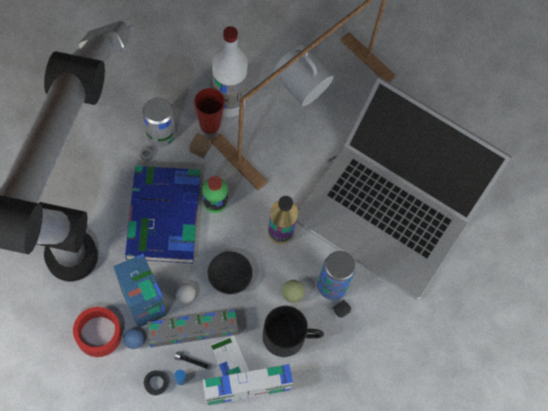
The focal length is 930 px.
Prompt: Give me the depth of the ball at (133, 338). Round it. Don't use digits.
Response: one hundred ninety-one centimetres

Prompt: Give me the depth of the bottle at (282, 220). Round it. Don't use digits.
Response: one hundred ninety-two centimetres

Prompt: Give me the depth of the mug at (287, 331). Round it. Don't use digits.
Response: one hundred ninety-seven centimetres

